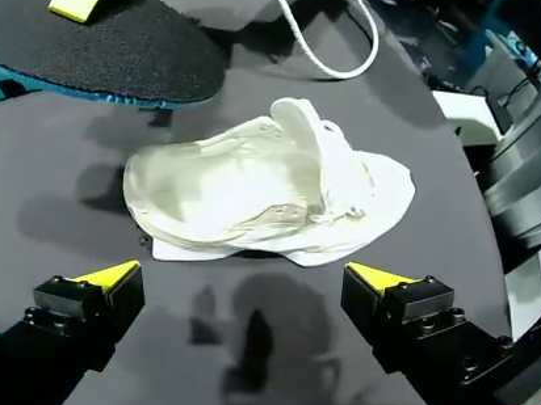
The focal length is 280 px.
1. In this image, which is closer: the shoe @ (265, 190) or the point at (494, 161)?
The shoe @ (265, 190).
